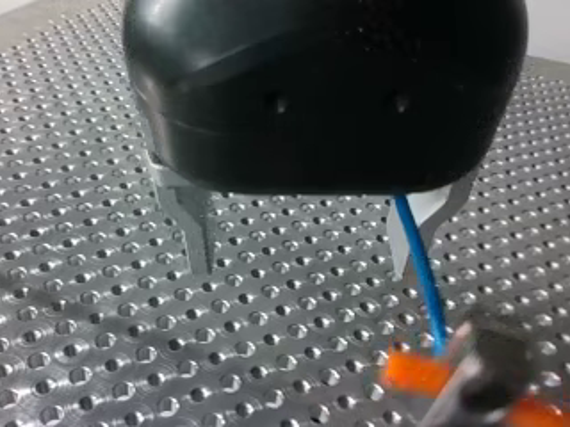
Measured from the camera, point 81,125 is 0.383 meters away.
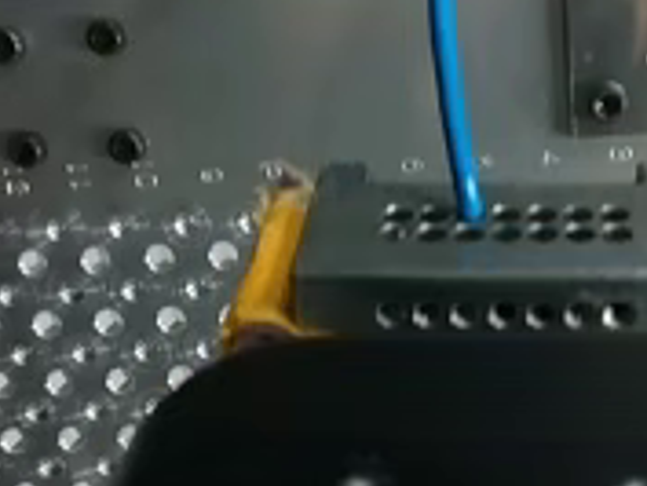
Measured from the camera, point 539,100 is 0.306 meters away.
